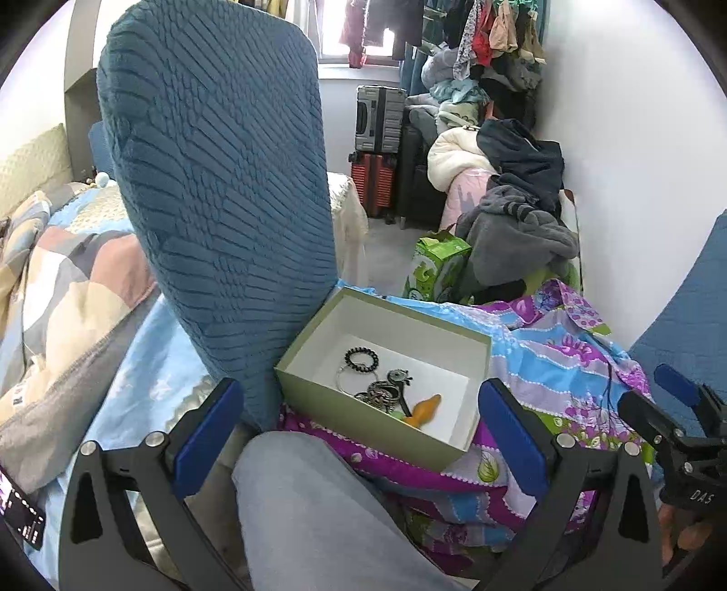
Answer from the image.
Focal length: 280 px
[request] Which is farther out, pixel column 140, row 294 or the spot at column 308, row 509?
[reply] pixel column 140, row 294
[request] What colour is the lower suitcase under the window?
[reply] Red
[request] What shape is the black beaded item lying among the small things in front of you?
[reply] A round ring
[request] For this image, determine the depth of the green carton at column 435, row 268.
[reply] 85.4 cm
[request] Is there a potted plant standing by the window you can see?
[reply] No, there is no potted plant by the window.
